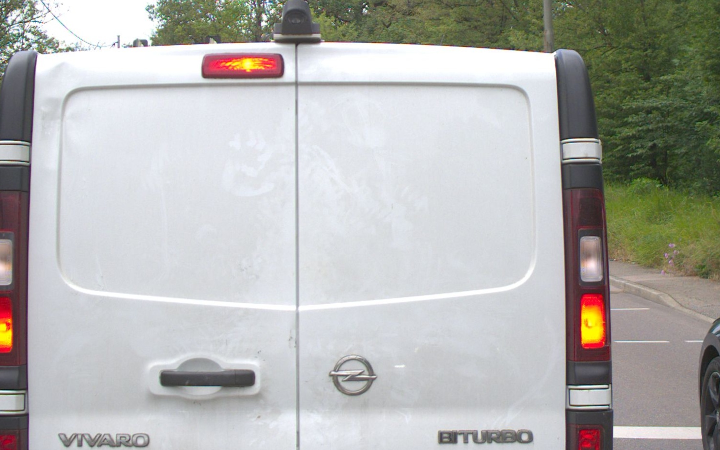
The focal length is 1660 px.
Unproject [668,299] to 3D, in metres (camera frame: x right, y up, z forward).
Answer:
(4.01, -0.96, 21.59)

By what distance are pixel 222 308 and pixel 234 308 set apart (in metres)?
0.04

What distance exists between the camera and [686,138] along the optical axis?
39.9 m

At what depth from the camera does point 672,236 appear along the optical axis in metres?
27.0

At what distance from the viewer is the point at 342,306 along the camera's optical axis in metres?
4.63

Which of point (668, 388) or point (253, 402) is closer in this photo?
point (253, 402)

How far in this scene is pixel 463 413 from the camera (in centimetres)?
462

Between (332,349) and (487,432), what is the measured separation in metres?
0.49

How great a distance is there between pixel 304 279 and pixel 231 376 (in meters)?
0.34

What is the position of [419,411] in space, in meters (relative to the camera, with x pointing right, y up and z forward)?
(0.17, -0.52, 4.65)

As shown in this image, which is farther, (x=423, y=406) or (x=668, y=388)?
(x=668, y=388)

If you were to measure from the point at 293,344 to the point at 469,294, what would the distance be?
0.51 meters

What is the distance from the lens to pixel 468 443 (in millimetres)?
4658

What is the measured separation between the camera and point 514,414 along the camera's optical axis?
4.62 metres

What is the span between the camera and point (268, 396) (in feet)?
15.0

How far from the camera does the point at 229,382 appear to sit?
4622 millimetres

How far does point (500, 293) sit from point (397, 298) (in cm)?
29

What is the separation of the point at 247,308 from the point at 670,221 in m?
25.8

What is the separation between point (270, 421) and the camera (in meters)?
4.62

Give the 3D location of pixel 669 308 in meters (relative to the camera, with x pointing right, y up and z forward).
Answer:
(3.82, -1.03, 20.49)
